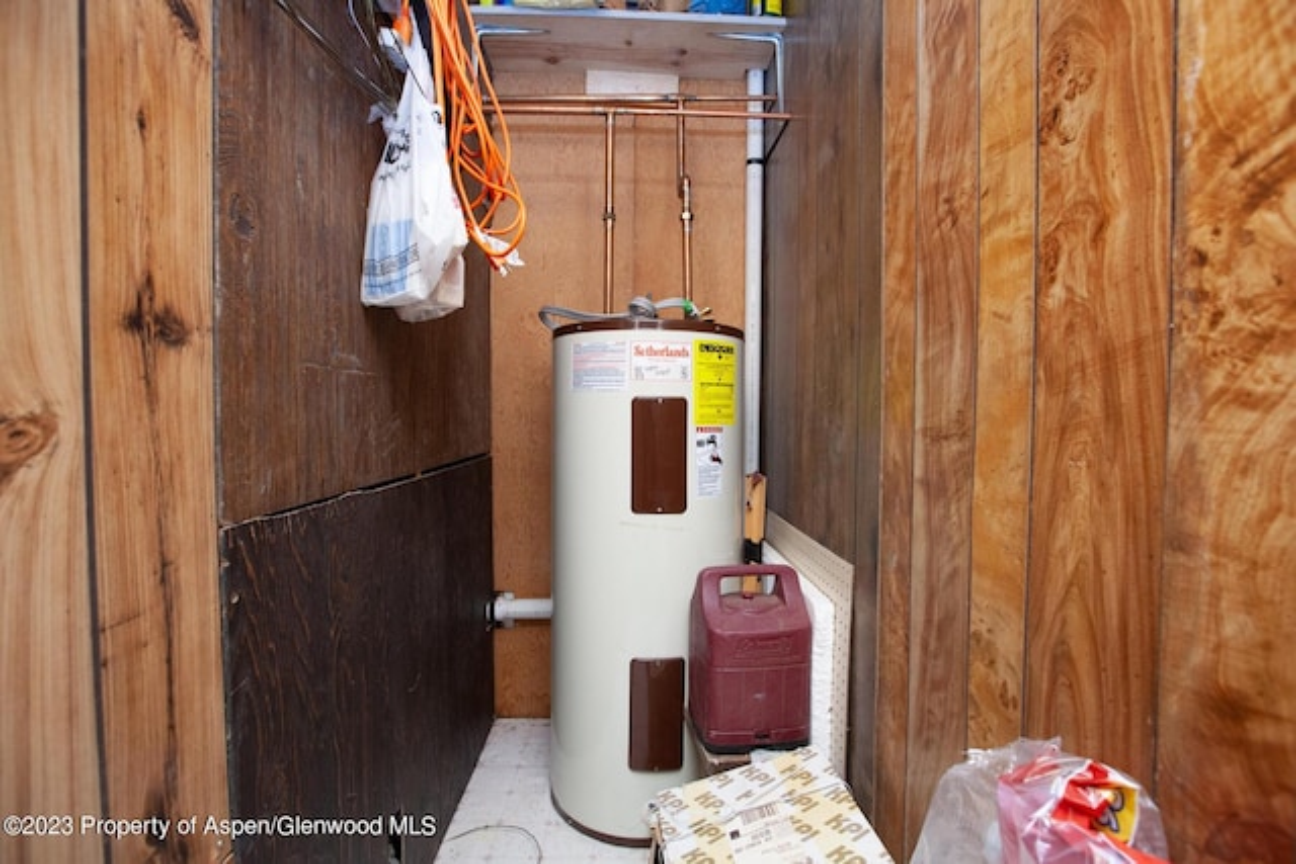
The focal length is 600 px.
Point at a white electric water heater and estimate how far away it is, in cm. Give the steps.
Position in the image: (634, 553)
Edges: (606, 840), (659, 318)
Span in the image = √((659 - 606)² + (840 - 318)²) = 525 px
Physical span ≈ 118.8 cm
Depth = focal length · physical span / span in the image = 600 · 118.8 / 525 = 135.8 cm
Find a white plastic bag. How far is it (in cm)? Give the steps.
Position in the image: (414, 209)
Edges: (414, 318), (416, 29)
Span in the image = √((416 - 414)² + (318 - 29)²) = 289 px
Physical span ≈ 49.9 cm
Depth = focal length · physical span / span in the image = 600 · 49.9 / 289 = 103.6 cm
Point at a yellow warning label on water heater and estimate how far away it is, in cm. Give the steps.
Position in the image: (713, 383)
Edges: (711, 340), (715, 425)
Span in the image = √((715 - 711)² + (425 - 340)²) = 85 px
Physical span ≈ 19.4 cm
Depth = focal length · physical span / span in the image = 600 · 19.4 / 85 = 136.9 cm
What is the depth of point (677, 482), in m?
1.34
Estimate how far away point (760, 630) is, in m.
1.18
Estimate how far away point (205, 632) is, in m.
0.78
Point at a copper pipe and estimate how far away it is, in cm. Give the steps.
Position in the image: (630, 110)
Edges: (493, 110), (788, 118)
Span in the image = √((788 - 493)² + (118 - 110)²) = 295 px
Physical span ≈ 81.6 cm
Depth = focal length · physical span / span in the image = 600 · 81.6 / 295 = 166.0 cm
